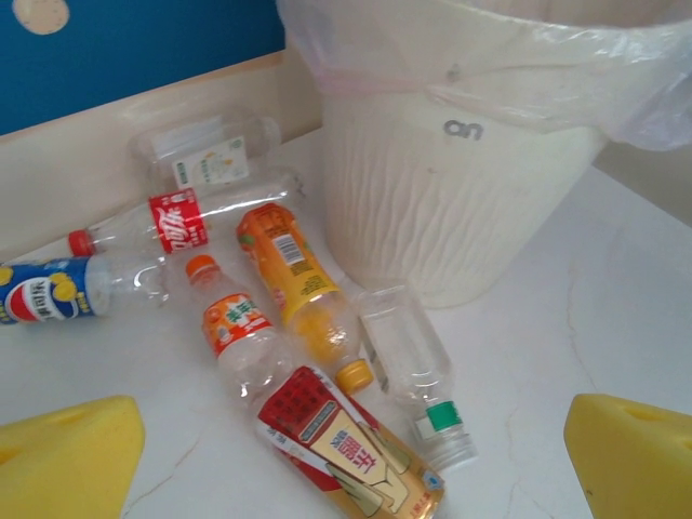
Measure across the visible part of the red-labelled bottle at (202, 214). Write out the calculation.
Real size ≈ 23.4 cm
Endpoints: (70, 248), (299, 191)
Apparent size = √((299 - 70)² + (248 - 191)²) = 236 px
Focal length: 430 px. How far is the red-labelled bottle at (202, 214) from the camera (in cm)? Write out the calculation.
Distance from the camera = focal length · real size / apparent size = 430 · 23.4 / 236 = 42.6 cm
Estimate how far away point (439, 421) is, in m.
0.334
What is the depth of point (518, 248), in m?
0.388
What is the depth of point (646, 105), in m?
0.244
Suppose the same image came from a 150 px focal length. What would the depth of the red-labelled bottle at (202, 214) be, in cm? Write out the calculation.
Distance from the camera = focal length · real size / apparent size = 150 · 23.4 / 236 = 14.9 cm
